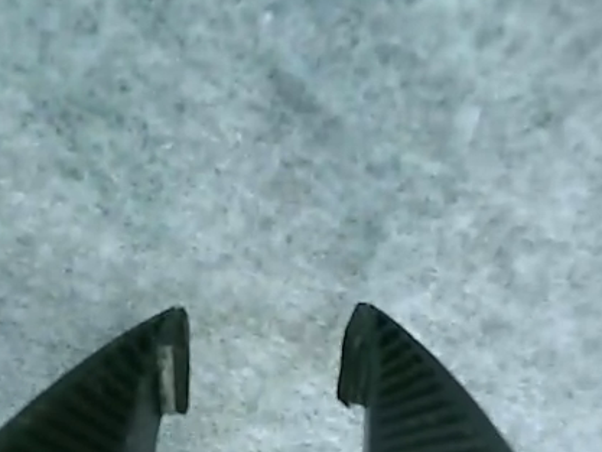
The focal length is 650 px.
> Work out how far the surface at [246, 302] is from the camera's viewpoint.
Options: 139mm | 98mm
139mm
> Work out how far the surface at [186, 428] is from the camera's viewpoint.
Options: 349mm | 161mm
161mm
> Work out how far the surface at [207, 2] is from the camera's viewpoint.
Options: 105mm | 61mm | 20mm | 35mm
105mm
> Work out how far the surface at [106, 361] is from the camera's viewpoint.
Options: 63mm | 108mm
108mm
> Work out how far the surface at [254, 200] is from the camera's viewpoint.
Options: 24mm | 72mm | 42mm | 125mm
125mm
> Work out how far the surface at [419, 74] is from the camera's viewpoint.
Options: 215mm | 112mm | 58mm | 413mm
112mm
